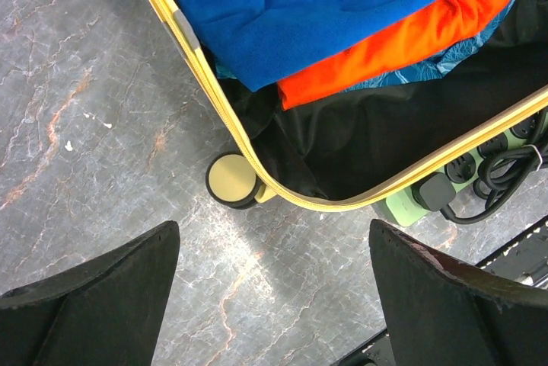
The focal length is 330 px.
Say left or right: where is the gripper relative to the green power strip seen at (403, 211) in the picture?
Left.
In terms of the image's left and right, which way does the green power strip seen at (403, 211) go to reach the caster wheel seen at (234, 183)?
Left.
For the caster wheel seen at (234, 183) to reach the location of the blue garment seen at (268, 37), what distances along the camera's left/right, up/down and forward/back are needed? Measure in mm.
Right by 33 mm, up by 125 mm, back by 35 mm.
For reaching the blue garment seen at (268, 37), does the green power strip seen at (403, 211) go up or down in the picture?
Up.
